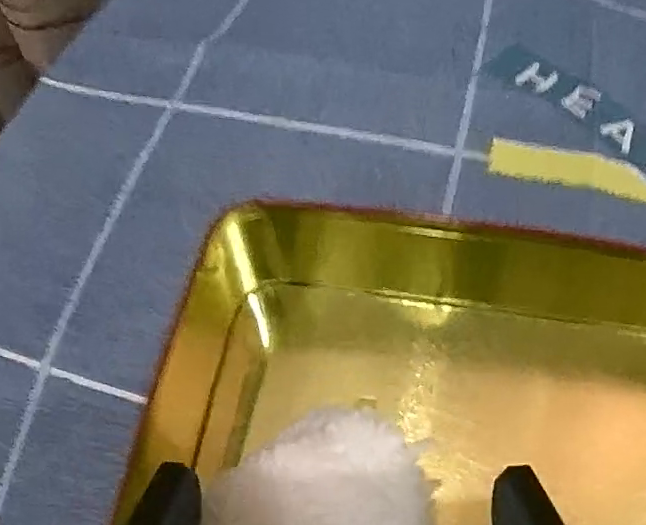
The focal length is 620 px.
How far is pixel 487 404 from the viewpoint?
7.13 inches

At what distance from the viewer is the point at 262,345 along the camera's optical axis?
197 mm

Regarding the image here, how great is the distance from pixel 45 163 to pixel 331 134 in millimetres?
124

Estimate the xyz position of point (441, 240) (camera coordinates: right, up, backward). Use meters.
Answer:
(0.033, 0.006, -0.169)

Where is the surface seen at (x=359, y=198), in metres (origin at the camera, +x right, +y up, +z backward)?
(0.014, 0.024, -0.230)

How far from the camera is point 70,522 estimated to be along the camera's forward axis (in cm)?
17.3

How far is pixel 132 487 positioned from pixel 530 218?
6.53 inches

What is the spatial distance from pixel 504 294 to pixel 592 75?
0.140 metres

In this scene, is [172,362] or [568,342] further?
[568,342]

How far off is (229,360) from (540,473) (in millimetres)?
102

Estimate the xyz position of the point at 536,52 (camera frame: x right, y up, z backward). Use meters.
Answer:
(0.100, 0.101, -0.267)

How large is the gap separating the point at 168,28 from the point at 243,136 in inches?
3.61

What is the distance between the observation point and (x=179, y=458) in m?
0.156

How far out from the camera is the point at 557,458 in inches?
6.68

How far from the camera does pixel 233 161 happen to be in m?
0.244

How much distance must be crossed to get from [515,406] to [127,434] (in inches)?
4.93

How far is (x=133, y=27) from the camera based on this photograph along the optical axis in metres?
0.293

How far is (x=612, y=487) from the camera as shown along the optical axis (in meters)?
0.163

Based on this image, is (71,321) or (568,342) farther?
(71,321)

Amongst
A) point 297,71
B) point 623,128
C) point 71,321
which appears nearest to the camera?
point 71,321

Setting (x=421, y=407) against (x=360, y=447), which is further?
(x=421, y=407)

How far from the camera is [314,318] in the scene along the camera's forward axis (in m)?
0.201

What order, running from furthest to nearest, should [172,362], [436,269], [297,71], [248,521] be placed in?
[297,71], [436,269], [172,362], [248,521]
